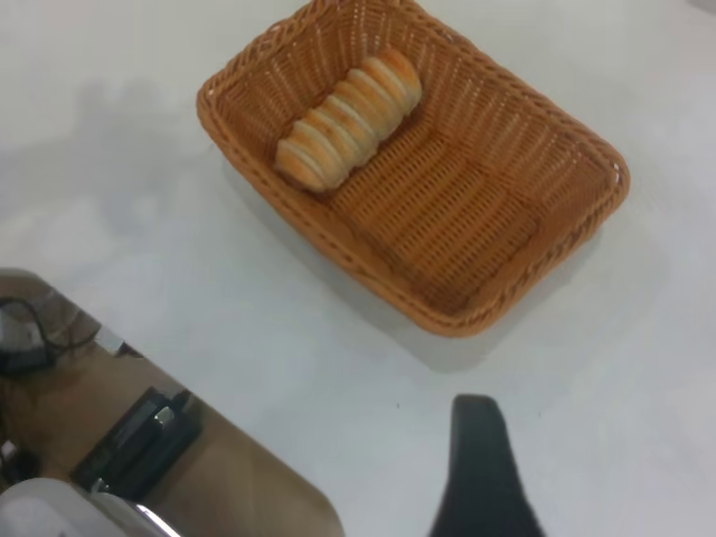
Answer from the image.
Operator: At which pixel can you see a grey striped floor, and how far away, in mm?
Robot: no grey striped floor in this image
Operator: Which one is more in the foreground, pixel x=468, y=304 or pixel x=40, y=377?
Robot: pixel x=468, y=304
Operator: What's the camera's distance to pixel x=539, y=113? Give it in mm. Digits only.
Robot: 517
